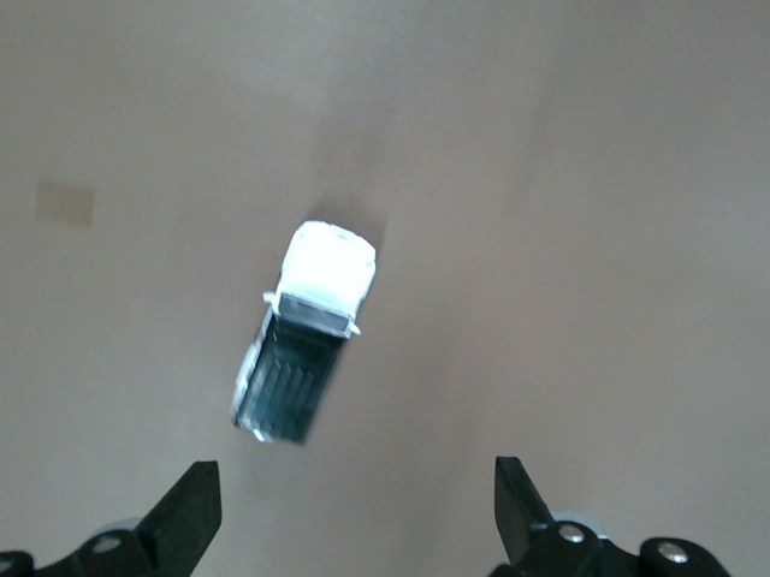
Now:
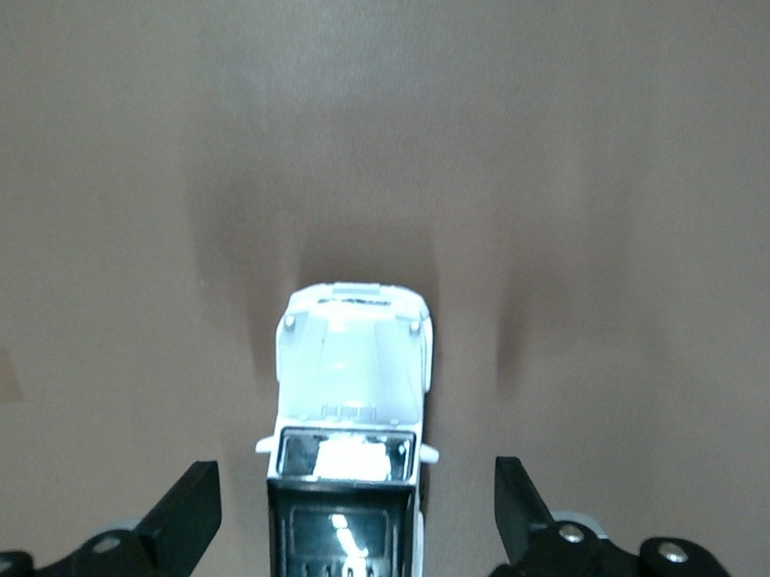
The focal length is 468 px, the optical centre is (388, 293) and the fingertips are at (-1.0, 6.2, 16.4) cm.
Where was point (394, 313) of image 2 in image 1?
[360, 251]
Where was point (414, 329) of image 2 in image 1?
[368, 262]
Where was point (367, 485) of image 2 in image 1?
[322, 331]
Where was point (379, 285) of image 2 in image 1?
[354, 234]
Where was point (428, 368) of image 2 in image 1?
[368, 288]
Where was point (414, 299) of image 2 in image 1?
[371, 249]
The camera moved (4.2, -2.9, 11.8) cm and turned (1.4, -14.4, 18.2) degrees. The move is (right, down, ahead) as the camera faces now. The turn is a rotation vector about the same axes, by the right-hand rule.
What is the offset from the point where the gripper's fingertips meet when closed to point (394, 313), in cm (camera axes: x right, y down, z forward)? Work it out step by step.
In image 1: (360, 251)
Lens distortion: small
With the camera's turn undone = (360, 251) rotated by (-1.4, 14.4, -18.2) degrees = (467, 254)
Parallax in x = 467 - 394 = 73 px
Pixels from centre = 467 - 388 = 79 px
Depth = (focal length · move right - pixels from centre · move ahead) / parallax = (468 · 4.2 - 79 · 11.8) / 73 = (1965.6 - 932.2) / 73 = 1033.4 / 73 = 14.2 cm
Right of the camera = (x - centre x) · depth / focal length = (394 - 388) · 14.2 / 468 = 0.2 cm
Down from the camera = (y - centre y) · depth / focal length = (313 - 293) · 14.2 / 468 = 0.6 cm
Offset = (right, down, depth) - fingertips = (0.2, 0.6, 14.2) - (-1.0, 6.2, 16.4) = (1.2, -5.6, -2.2) cm
Is that point where the fingertips would close? no
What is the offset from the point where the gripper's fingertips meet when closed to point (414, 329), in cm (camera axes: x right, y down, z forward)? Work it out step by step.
In image 1: (368, 262)
Lens distortion: small
With the camera's turn undone = (368, 262) rotated by (-1.4, 14.4, -18.2) degrees = (478, 262)
Parallax in y = 262 - 329 = -67 px
Pixels from centre = 262 - 293 = -31 px
Depth = (focal length · move down - pixels from centre · move ahead) / parallax = (468 · (-2.9) - (-31) · 11.8) / (-67) = (-1357.2 - (-365.8)) / (-67) = -991.4 / (-67) = 14.8 cm
Right of the camera = (x - centre x) · depth / focal length = (414 - 388) · 14.8 / 468 = 0.8 cm
Down from the camera = (y - centre y) · depth / focal length = (329 - 293) · 14.8 / 468 = 1.1 cm
Offset = (right, down, depth) - fingertips = (0.8, 1.1, 14.8) - (-1.0, 6.2, 16.4) = (1.8, -5.1, -1.6) cm
Is that point where the fingertips would close? no
